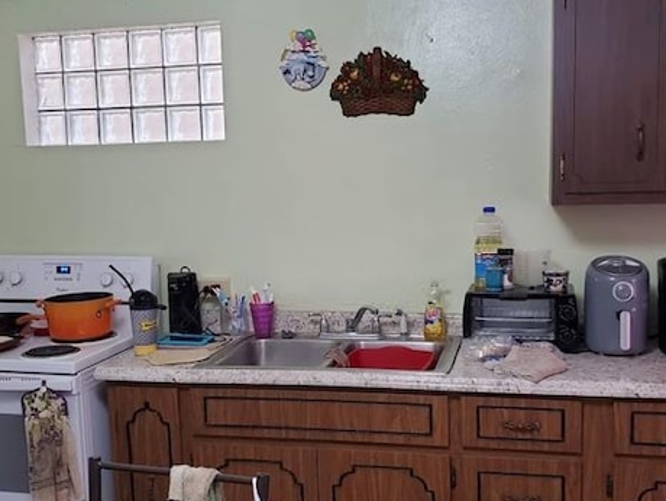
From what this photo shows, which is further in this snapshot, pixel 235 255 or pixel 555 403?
pixel 235 255

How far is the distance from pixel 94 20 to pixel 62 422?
1478mm

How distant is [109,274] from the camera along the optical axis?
9.95ft

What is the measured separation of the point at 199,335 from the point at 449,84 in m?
1.23

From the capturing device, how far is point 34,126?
3.18 m

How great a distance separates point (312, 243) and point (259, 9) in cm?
85

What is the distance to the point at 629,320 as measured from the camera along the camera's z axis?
2.39 meters

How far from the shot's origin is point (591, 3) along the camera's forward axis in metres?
2.39

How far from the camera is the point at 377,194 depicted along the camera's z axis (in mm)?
2877

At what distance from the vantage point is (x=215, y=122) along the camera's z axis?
9.98 ft

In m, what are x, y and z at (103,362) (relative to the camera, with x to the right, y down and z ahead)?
(-0.74, 0.36, 2.63)

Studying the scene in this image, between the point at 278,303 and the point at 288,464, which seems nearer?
the point at 288,464

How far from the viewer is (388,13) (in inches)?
110

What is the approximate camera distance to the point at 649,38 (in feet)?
7.78

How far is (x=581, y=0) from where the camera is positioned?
2.40 meters

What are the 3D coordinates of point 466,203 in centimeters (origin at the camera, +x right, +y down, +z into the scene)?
(46, -16, 280)

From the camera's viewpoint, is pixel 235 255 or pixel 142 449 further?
pixel 235 255

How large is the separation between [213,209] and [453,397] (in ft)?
3.98

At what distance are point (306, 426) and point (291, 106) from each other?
1.15 meters

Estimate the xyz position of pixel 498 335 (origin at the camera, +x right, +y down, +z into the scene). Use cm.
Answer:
(54, 28, 264)

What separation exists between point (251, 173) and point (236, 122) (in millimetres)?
189
